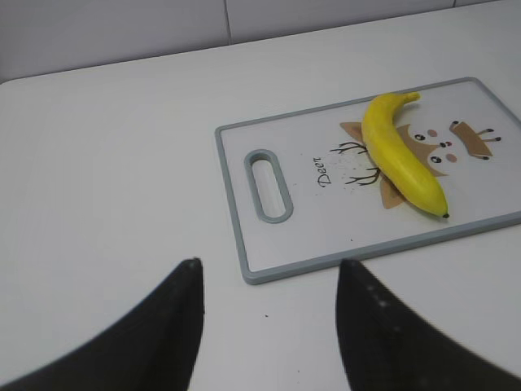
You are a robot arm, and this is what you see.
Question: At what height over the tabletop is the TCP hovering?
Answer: ~228 mm

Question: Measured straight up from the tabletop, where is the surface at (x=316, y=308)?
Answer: ~0 mm

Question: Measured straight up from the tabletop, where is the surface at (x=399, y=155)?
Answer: ~40 mm

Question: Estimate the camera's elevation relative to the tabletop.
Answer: ~339 mm

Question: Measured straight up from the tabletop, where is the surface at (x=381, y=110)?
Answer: ~36 mm

